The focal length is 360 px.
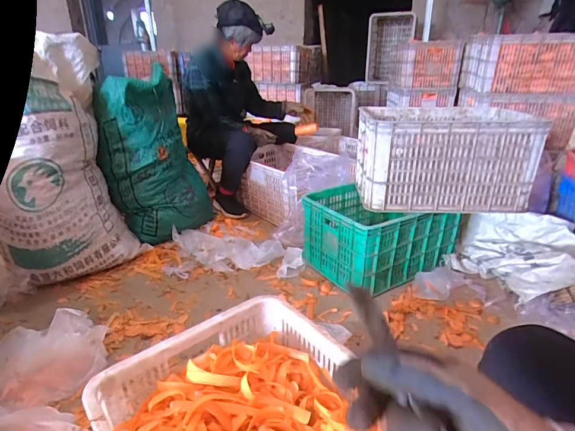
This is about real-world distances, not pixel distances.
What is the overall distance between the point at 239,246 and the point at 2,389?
31.03 inches

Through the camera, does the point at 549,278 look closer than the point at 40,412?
No

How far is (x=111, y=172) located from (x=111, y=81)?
1.077ft

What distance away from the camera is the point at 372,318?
0.301 metres

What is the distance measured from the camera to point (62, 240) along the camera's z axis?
1160mm

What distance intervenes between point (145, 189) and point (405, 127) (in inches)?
38.28

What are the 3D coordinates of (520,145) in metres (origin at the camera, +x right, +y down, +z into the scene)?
(0.661, -0.200, 1.027)

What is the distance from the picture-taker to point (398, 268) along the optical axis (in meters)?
1.188

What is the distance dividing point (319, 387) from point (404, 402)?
0.406 m

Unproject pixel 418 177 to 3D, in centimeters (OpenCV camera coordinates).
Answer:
(39.8, -11.6, 109.8)

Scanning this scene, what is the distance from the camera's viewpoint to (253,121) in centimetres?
234.0

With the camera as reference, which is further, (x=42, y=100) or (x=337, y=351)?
(x=42, y=100)

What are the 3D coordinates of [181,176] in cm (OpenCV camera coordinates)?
(-43.4, -15.9, 147.9)

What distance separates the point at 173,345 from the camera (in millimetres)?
612

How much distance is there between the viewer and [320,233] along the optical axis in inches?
48.21

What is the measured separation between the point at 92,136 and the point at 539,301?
1.494 meters

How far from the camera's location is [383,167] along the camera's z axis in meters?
1.099

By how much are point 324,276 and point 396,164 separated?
1.460 feet

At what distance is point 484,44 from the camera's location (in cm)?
180.5

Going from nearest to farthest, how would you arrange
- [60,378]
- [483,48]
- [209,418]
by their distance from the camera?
[209,418] < [60,378] < [483,48]

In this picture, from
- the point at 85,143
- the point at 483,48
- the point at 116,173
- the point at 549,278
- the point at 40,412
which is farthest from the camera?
the point at 483,48

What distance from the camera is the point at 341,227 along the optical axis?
1122 mm

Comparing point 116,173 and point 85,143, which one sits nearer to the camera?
point 85,143
